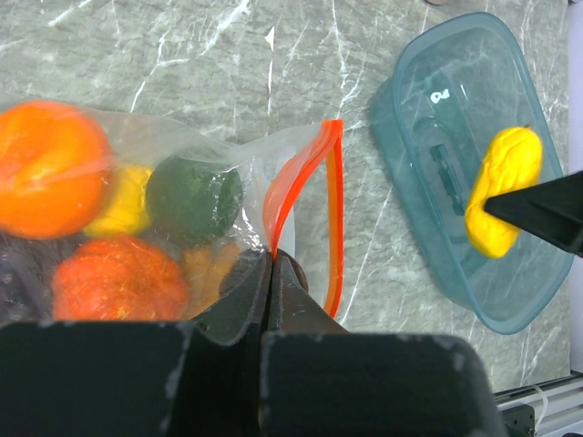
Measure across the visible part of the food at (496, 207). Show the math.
True size ≈ 12.1 cm
Edges: (481, 252), (525, 127)
Apparent size = √((525 - 481)² + (252 - 127)²) = 133 px
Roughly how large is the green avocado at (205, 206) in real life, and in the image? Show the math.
True size ≈ 6.7 cm
Edges: (146, 193), (238, 214)
Apparent size = √((238 - 146)² + (214 - 193)²) = 94 px
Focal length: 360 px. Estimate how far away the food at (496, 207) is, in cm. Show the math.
Depth = focal length · true size / apparent size = 360 · 12.1 / 133 = 32.8 cm
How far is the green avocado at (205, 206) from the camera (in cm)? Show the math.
Depth = focal length · true size / apparent size = 360 · 6.7 / 94 = 25.7 cm
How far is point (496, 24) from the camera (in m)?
0.42
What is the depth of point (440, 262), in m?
0.43
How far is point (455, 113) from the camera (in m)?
0.50
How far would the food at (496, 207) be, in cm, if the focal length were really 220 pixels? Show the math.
Depth = focal length · true size / apparent size = 220 · 12.1 / 133 = 20.0 cm
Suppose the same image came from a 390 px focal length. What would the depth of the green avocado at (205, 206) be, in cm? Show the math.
Depth = focal length · true size / apparent size = 390 · 6.7 / 94 = 27.8 cm
